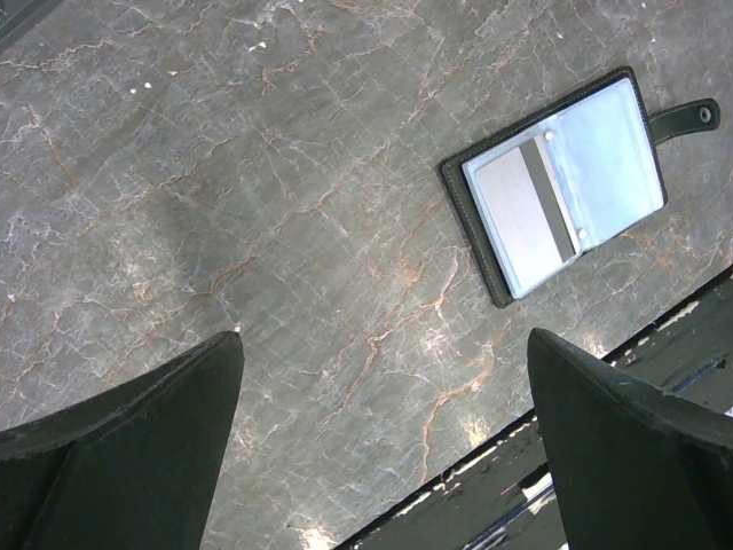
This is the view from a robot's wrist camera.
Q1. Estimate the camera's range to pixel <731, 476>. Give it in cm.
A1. I'd say 5.8 centimeters.

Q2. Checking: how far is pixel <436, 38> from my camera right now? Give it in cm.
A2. It's roughly 28.6 centimeters from the lens.

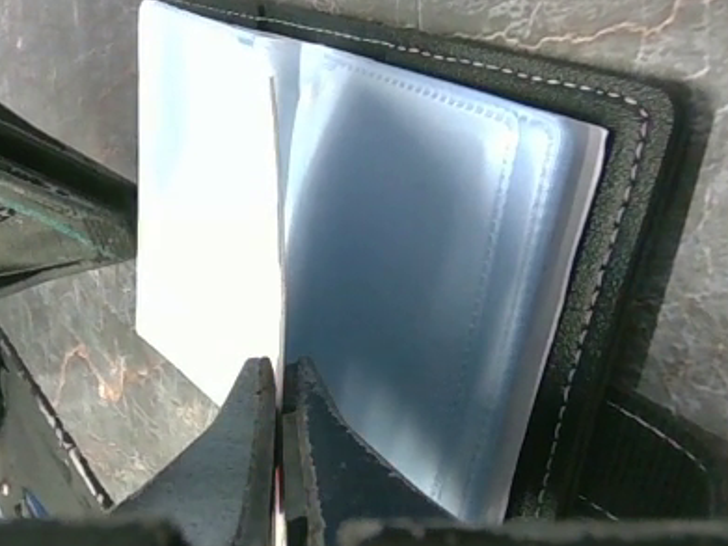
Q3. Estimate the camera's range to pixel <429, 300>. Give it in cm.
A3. I'd say 13.5 centimeters.

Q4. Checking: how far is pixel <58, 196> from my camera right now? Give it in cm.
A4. It's roughly 21.7 centimeters from the lens.

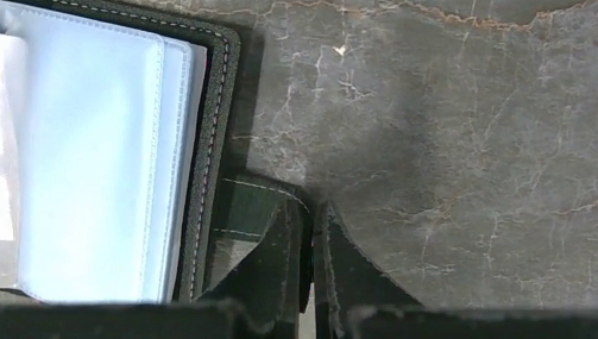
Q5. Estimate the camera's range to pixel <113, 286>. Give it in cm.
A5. I'd say 16.5 centimeters.

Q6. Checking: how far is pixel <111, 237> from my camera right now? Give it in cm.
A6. It's roughly 15.9 centimeters from the lens.

